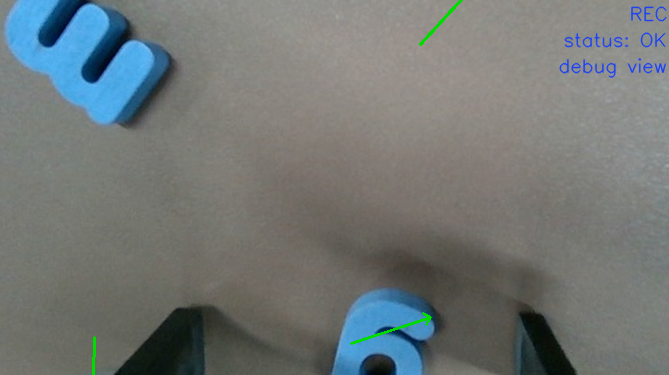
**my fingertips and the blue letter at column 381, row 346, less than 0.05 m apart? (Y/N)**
Y

